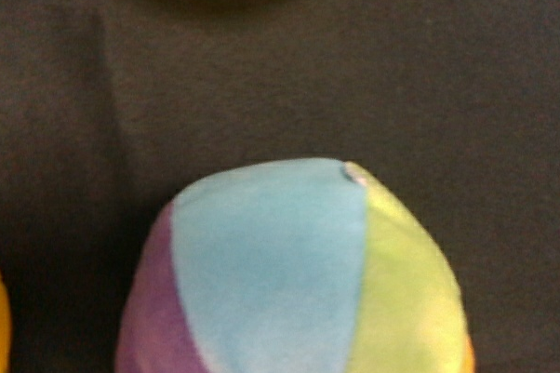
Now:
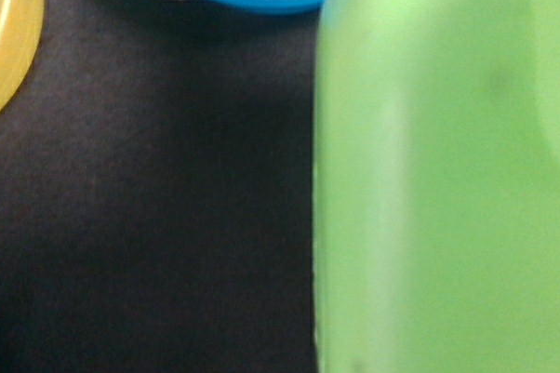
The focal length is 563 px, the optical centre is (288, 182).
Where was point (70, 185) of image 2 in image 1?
[406, 25]
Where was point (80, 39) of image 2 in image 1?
out of view
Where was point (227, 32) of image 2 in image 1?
out of view
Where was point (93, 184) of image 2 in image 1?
[426, 25]
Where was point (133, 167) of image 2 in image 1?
[461, 11]
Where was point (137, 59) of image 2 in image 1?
out of view
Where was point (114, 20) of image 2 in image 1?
out of view
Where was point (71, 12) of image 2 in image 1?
out of view
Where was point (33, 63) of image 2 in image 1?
out of view
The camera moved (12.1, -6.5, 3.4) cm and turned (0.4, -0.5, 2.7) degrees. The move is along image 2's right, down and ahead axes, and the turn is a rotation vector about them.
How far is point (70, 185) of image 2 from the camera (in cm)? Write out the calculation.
Match in image 1: (406, 25)
Lens distortion: small
Without the rotation = (406, 25) rotated by (-0.4, 0.5, -2.7) degrees = (403, 23)
Shift in x = 403 − 70 = 333 px
Pixels from centre = 403 − 288 = 115 px
Depth = (focal length × move right − pixels from centre × move ahead) ÷ shift = (563 × 12.1 − 115 × 3.4) ÷ 333 = (6812.3 − 391) ÷ 333 = 6421.3 ÷ 333 = 19.3 cm
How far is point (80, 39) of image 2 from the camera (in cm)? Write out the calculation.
Match in image 1: out of view, so can't triangulate
Depth by eye ≈ 19.5 cm
